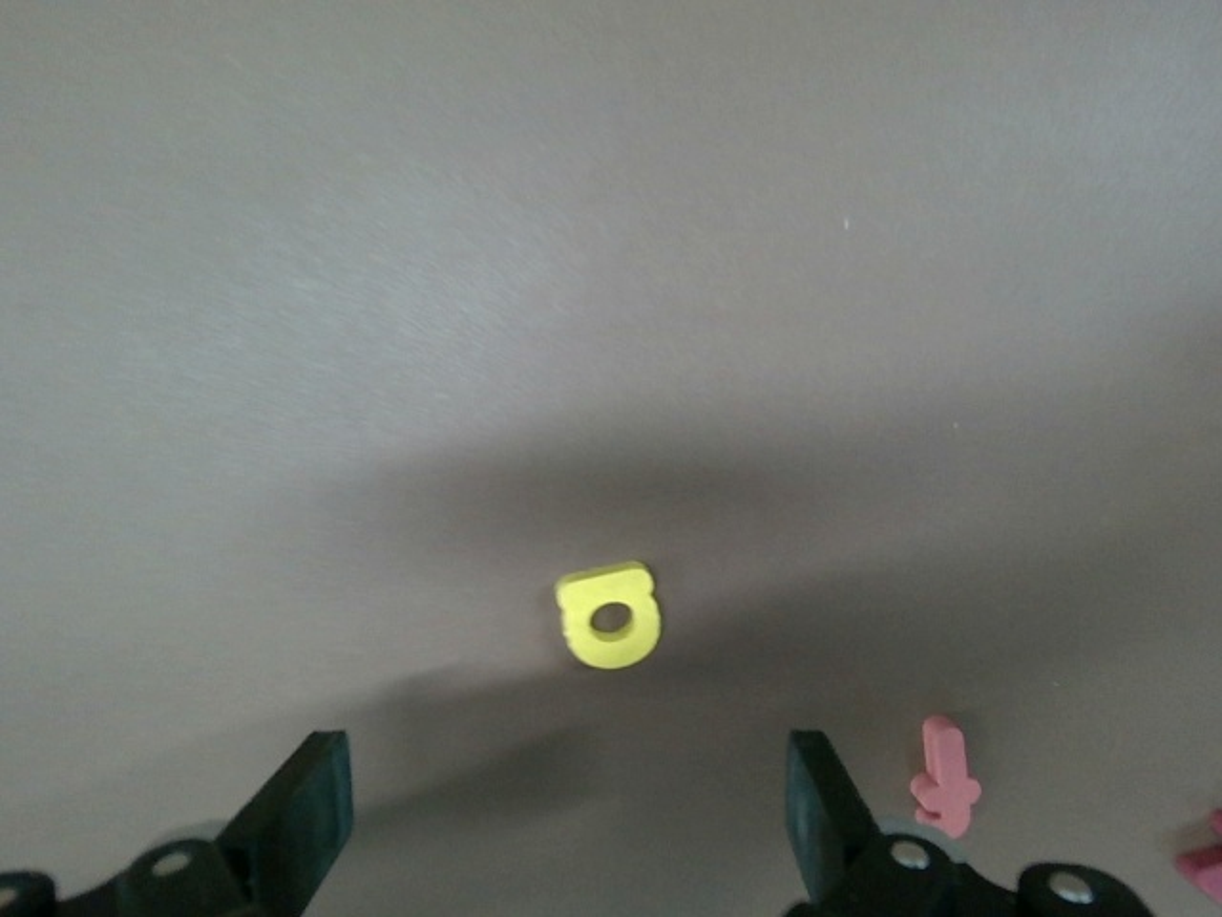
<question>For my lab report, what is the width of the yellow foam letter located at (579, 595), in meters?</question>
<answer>0.025 meters</answer>
